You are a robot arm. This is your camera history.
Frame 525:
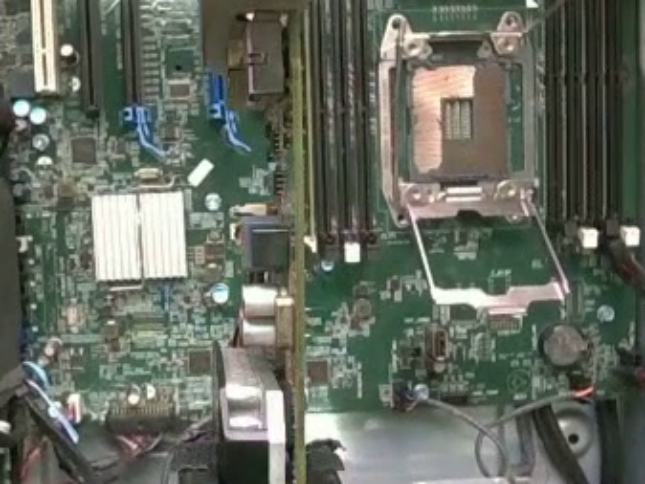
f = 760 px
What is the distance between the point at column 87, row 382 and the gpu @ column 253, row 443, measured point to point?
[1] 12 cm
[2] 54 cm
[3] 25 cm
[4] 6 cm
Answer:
3
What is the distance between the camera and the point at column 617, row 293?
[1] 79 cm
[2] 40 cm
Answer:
2
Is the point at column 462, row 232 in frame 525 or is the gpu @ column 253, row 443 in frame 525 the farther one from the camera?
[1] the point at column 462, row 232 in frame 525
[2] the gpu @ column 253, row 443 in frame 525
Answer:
1
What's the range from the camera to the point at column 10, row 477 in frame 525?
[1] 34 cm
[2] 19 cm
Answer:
1
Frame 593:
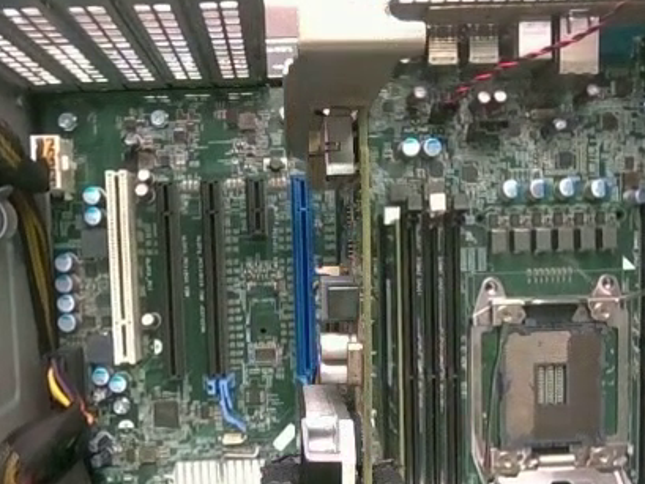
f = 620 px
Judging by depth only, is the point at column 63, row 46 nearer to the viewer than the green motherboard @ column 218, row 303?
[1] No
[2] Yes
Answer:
2
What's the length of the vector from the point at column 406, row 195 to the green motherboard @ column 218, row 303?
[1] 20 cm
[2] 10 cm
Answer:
2
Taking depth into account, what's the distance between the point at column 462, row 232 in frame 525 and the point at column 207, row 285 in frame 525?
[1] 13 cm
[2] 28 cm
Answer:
1
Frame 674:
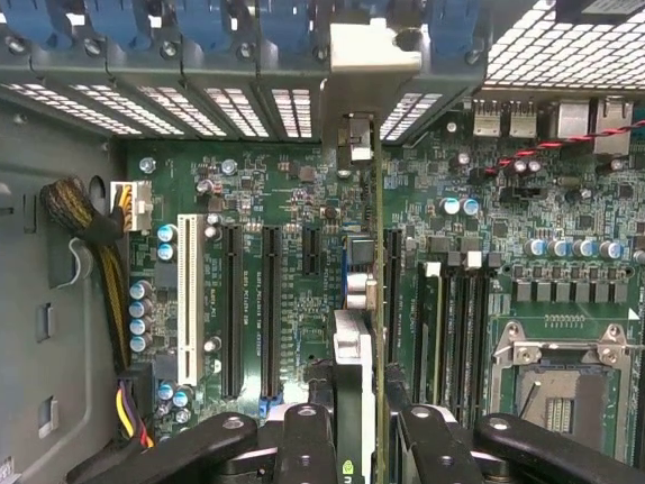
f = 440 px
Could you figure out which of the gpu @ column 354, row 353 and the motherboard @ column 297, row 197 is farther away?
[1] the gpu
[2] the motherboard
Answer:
2
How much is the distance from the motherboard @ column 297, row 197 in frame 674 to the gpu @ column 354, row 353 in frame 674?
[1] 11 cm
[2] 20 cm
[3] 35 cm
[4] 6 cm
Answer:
1
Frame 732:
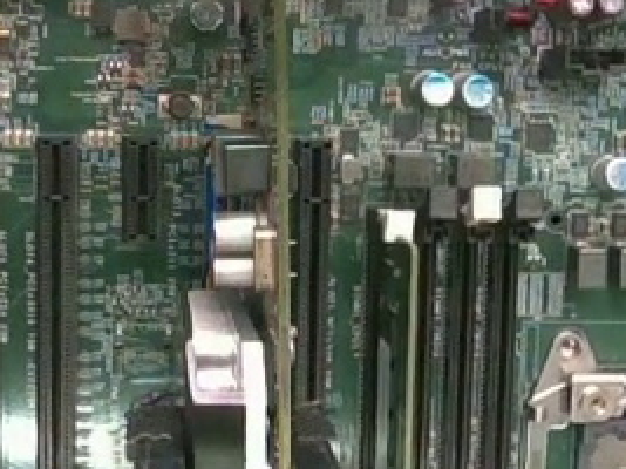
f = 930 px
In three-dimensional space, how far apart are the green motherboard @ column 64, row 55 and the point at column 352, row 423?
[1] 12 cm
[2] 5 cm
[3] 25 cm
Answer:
1
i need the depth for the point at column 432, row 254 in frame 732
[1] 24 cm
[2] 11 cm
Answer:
1
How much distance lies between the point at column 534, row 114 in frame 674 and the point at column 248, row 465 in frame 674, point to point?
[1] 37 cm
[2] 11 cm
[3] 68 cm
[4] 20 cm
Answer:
4
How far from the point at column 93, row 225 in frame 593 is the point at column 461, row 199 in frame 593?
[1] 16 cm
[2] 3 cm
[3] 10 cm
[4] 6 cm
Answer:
1
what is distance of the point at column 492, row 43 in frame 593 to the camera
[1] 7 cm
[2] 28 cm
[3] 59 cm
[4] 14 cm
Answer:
2
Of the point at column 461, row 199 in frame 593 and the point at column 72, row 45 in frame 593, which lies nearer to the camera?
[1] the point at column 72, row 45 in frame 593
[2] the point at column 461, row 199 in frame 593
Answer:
1
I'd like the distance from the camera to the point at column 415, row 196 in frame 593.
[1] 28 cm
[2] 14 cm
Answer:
1
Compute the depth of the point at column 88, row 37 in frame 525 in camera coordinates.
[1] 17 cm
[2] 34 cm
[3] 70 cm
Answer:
2
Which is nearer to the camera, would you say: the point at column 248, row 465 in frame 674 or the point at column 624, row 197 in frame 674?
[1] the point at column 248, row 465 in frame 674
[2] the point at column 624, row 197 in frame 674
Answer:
1
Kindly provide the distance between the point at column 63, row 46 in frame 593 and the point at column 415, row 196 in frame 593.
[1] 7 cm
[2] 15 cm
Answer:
2
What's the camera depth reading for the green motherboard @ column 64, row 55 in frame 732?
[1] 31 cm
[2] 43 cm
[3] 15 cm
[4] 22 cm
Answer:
4
